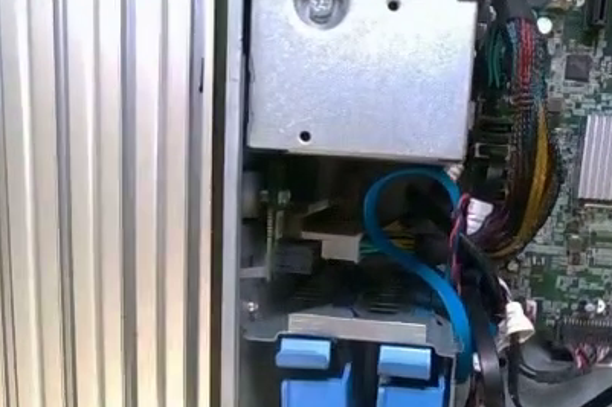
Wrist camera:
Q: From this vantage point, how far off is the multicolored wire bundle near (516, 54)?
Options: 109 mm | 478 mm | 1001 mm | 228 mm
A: 228 mm
